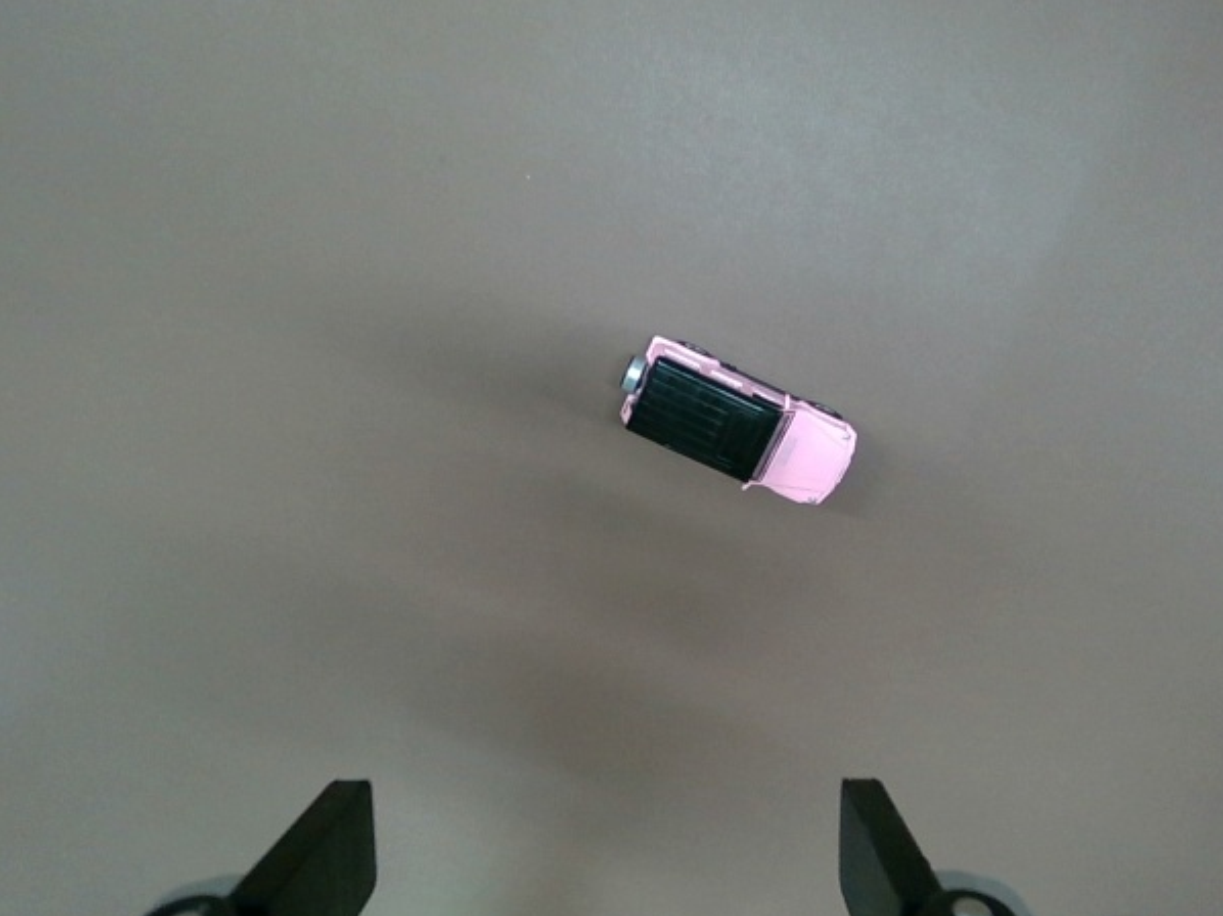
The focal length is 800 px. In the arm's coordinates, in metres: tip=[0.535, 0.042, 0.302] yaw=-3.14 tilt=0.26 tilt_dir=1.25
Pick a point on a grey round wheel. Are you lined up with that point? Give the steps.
Grey round wheel: at (637, 364)
Where the gripper would land: (679, 452)
Error right in the image ~ -0.023 m
Error up in the image ~ 0.042 m
Image right, in the arm's axes = (cos(yaw), sin(yaw)) = (cos(-3.14), sin(-3.14)) = (-1.000, -0.002)
Image up, in the arm's axes = (-sin(yaw), cos(yaw)) = (0.002, -1.000)
Move = error right * image right + error up * image up = -0.023 * (-1.000, -0.002) + 0.042 * (0.002, -1.000) = (0.023, -0.042) m
Goal = tip + move = (0.535, 0.042) + (0.023, -0.042) = (0.558, 0.000) m
Length of the move = sqrt(0.023**2 + (-0.042)**2) = 0.048 m
Lined up (within 0.02 m)? 0.048 >= 0.02, so no
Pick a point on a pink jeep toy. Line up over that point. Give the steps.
Pink jeep toy: at (690, 403)
Where the gripper would land: (679, 452)
Error right in the image ~ 0.006 m
Error up in the image ~ 0.026 m
Image right, in the arm's axes = (cos(yaw), sin(yaw)) = (cos(-3.14), sin(-3.14)) = (-1.000, -0.002)
Image up, in the arm's axes = (-sin(yaw), cos(yaw)) = (0.002, -1.000)
Move = error right * image right + error up * image up = 0.006 * (-1.000, -0.002) + 0.026 * (0.002, -1.000) = (-0.006, -0.026) m
Goal = tip + move = (0.535, 0.042) + (-0.006, -0.026) = (0.529, 0.016) m
Length of the move = sqrt((-0.006)**2 + (-0.026)**2) = 0.027 m
Lined up to begin with (within 0.02 m)? 0.027 >= 0.02, so no
